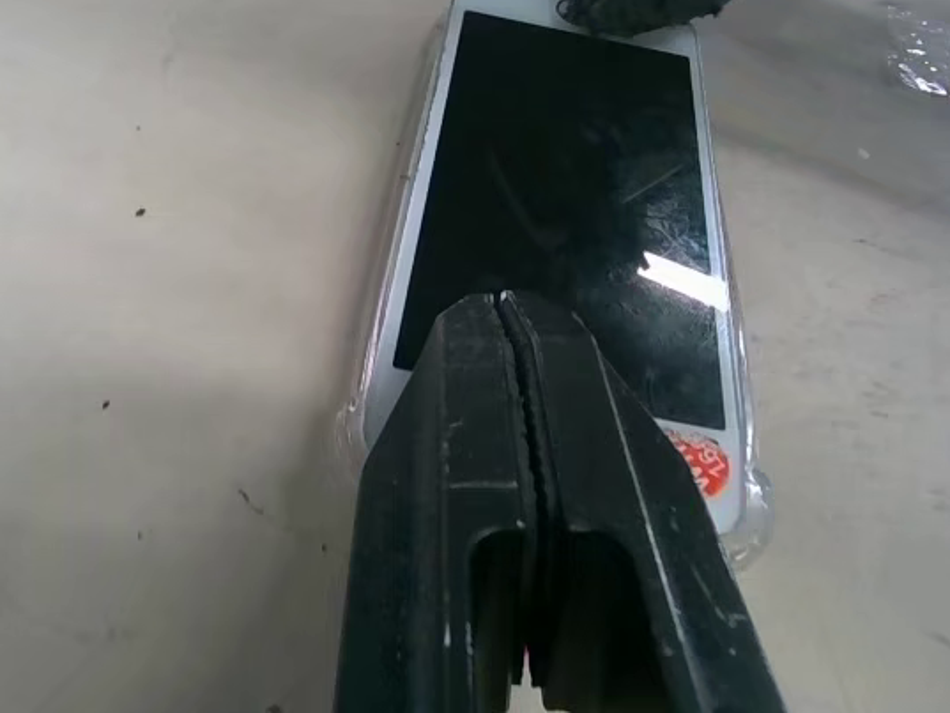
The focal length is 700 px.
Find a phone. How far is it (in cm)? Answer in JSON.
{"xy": [559, 174], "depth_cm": 13.0}
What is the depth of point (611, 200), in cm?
12.8
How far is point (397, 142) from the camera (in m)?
0.139
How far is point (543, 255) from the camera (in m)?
0.119
